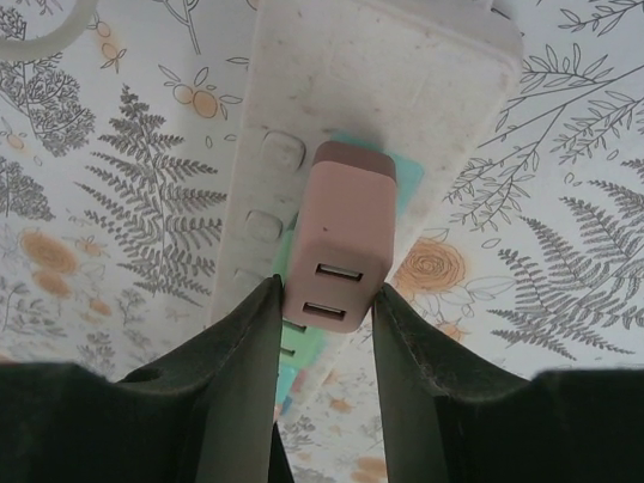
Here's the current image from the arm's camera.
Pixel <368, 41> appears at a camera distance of 13.1 cm.
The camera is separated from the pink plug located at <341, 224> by 13.1 cm.
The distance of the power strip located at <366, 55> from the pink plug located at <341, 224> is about 5.0 cm.
